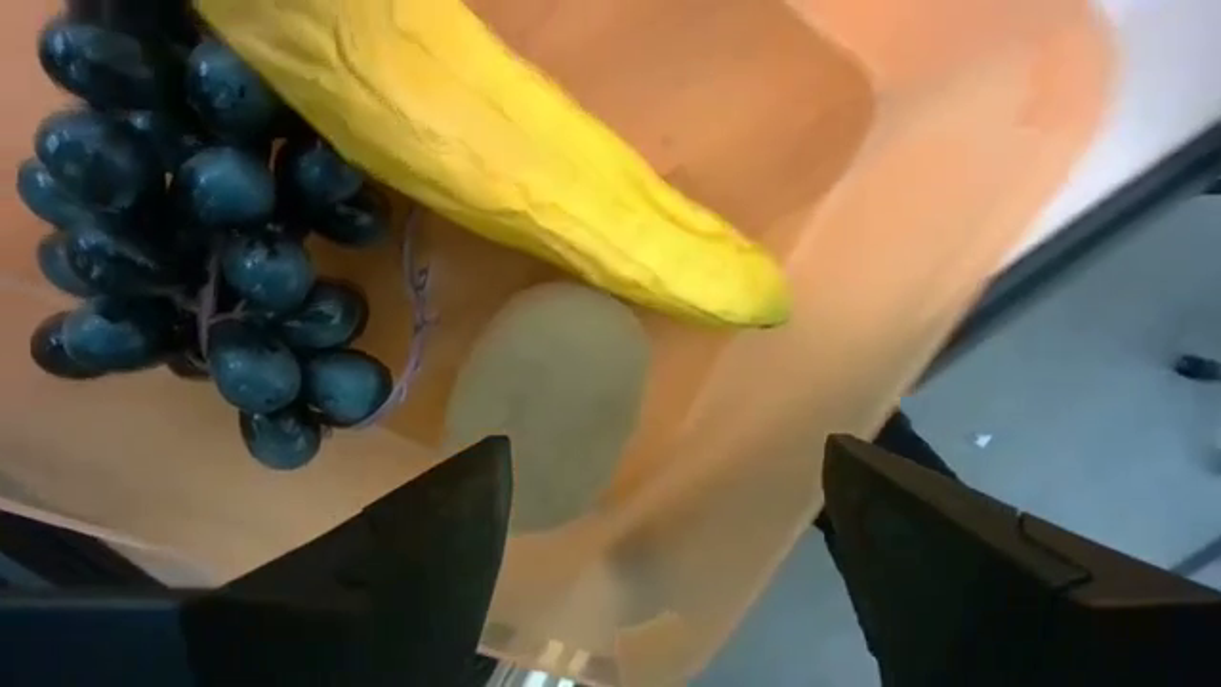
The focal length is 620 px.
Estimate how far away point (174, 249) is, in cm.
13.0
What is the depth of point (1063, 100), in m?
0.193
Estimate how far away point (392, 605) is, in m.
0.061
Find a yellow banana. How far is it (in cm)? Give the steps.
Position in the image: (477, 144)
Endpoints: (444, 217), (553, 82)
Size in the image = sqrt((553 - 444)^2 + (217 - 82)^2) = 174 px
True size ≈ 3.9 cm
Distance from the camera = focal length * true size / size in the image = 620 * 3.9 / 174 = 13.9 cm
